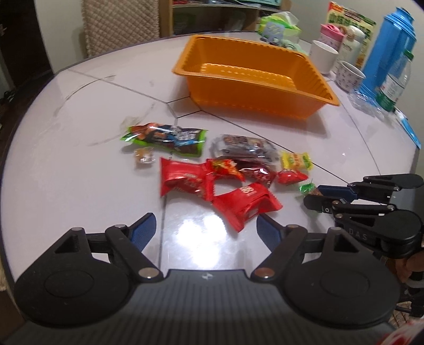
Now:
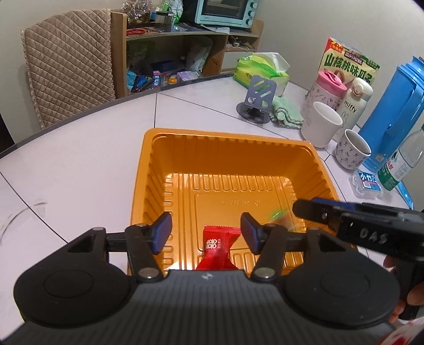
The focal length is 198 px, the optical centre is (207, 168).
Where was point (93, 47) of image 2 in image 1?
[144, 13]
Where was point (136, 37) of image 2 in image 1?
[180, 6]
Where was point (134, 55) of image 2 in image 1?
[177, 24]
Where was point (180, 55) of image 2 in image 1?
[218, 27]
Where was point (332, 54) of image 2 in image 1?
[333, 14]
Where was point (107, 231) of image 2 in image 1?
[159, 83]
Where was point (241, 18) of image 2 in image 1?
out of view
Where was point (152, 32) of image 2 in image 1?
[193, 3]
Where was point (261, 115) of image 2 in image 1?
hidden
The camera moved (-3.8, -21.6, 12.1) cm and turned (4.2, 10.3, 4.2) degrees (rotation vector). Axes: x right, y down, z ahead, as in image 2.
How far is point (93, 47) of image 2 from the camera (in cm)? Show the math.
Match in image 1: (144, 13)
Lens distortion: too large to triangulate
Depth by eye ≈ 67.3 cm
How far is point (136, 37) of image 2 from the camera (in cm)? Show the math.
Match in image 1: (180, 6)
Lens distortion: too large to triangulate
Depth by eye ≈ 65.2 cm
